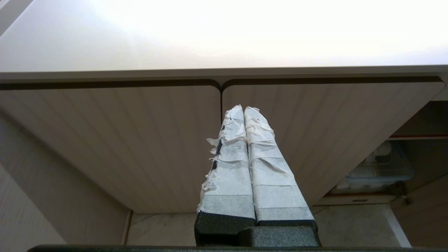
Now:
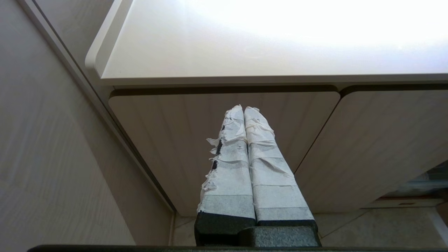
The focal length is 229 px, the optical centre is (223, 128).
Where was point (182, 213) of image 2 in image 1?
[136, 210]
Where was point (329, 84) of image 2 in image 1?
[206, 79]
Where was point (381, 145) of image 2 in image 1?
[294, 141]
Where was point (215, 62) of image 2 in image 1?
[89, 57]
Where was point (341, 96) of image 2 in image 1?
[222, 90]
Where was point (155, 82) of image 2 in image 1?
[26, 76]
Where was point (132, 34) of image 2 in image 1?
[18, 29]
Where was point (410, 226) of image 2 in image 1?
[364, 223]
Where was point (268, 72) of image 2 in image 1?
[137, 67]
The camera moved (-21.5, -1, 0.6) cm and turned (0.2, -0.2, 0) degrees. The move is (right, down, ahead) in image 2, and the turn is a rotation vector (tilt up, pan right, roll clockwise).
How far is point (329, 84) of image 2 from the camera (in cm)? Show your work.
Match in image 1: (206, 79)
Lens distortion: small
Without the rotation = (206, 79) rotated by (-0.2, 0.2, 0) degrees = (207, 80)
Shift in x = 207 - 329 = -122 px
Pixels from centre = 207 - 223 = -16 px
Depth = (focal length * move right - pixels from centre * move ahead) / shift = (229 * (-21.5) - (-16) * 0.6) / (-122) = (-4923.5 - (-9.6)) / (-122) = -4913.9 / (-122) = 40.3 cm
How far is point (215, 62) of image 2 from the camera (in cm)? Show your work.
Match in image 1: (89, 57)
Lens distortion: small
Without the rotation = (89, 57) rotated by (-0.2, 0.2, 0) degrees = (90, 58)
Shift in x = 90 - 215 = -125 px
Pixels from centre = 90 - 223 = -133 px
Depth = (focal length * move right - pixels from centre * move ahead) / shift = (229 * (-21.5) - (-133) * 0.6) / (-125) = (-4923.5 - (-79.8)) / (-125) = -4843.7 / (-125) = 38.7 cm
